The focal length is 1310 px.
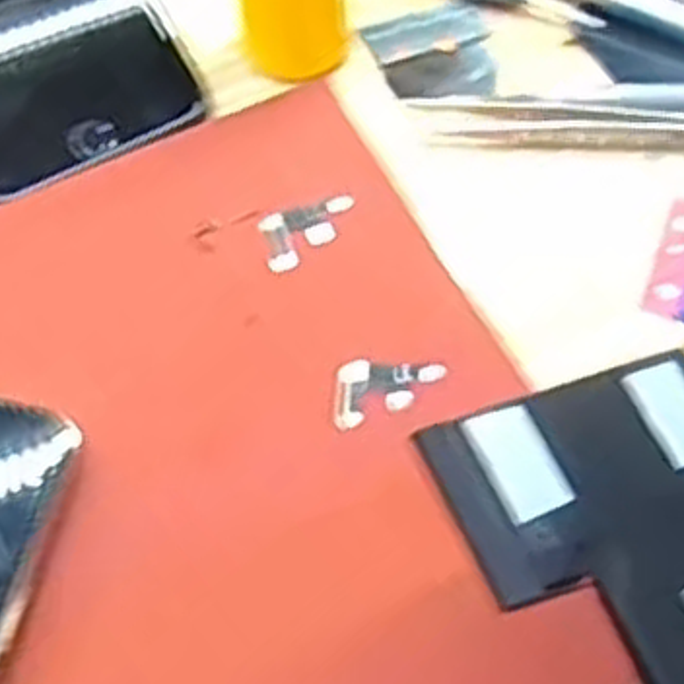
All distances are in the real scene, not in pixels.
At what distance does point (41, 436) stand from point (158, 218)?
0.07 m

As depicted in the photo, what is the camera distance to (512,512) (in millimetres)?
246

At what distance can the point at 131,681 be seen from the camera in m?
0.30

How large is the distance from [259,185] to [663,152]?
0.384 feet

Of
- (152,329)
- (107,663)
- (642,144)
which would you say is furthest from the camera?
(642,144)

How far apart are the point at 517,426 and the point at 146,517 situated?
0.11 metres

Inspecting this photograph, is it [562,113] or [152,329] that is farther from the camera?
[562,113]

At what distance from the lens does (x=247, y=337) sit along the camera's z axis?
0.35m

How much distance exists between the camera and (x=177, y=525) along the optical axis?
0.32 m

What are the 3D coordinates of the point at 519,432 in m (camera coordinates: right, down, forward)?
(0.034, 0.017, 0.255)

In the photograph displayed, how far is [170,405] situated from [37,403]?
0.110 ft

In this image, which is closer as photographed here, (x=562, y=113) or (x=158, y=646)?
(x=158, y=646)

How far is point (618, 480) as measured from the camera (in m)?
0.26

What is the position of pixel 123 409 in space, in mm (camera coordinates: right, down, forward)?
(-56, 17, 335)

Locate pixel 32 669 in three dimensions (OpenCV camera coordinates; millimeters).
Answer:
(-71, 75, 300)

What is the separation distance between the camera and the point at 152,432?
333mm

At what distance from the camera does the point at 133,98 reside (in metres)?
0.39

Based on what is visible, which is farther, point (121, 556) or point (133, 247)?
point (133, 247)

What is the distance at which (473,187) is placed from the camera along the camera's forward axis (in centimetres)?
37.6

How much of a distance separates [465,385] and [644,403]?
7.9 cm

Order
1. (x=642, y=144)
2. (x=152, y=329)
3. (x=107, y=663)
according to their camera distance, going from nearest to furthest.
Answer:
(x=107, y=663) < (x=152, y=329) < (x=642, y=144)

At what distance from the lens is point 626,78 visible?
407 millimetres

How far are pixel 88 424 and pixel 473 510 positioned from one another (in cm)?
12.3
